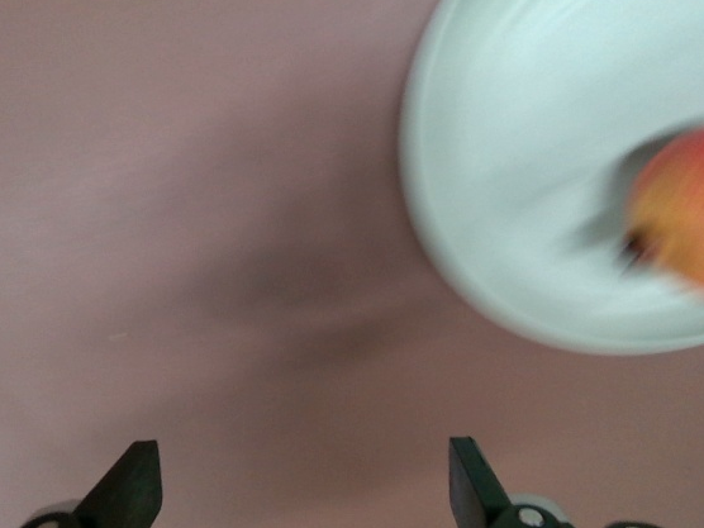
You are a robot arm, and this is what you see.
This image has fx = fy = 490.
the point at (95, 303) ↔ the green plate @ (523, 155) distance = 0.28m
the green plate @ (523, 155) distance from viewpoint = 0.25m
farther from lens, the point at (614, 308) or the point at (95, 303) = the point at (95, 303)
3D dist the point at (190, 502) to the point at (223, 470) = 0.05m
